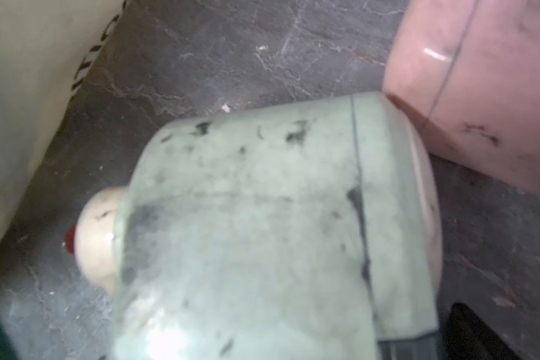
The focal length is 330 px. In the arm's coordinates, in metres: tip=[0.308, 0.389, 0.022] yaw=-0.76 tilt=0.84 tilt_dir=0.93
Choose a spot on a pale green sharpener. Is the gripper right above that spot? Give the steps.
Pale green sharpener: pixel (263, 240)
Spot straight below the gripper: (321, 334)
Offset right in the image ~ -0.004 m
Offset up in the image ~ 0.019 m
Image right, in the arm's axes = (cos(yaw), sin(yaw)) = (cos(-0.76), sin(-0.76)) = (0.725, -0.689)
Image up, in the arm's axes = (-sin(yaw), cos(yaw)) = (0.689, 0.725)
Move = offset right * image right + offset up * image up = -0.004 * (0.725, -0.689) + 0.019 * (0.689, 0.725) = (0.010, 0.017) m
Goal = tip + move = (0.308, 0.389) + (0.010, 0.017) = (0.318, 0.406) m
Distance to move = sqrt(0.010**2 + 0.017**2) = 0.01972 m
Lined up (within 0.02 m)? 0.01972 < 0.02, so yes
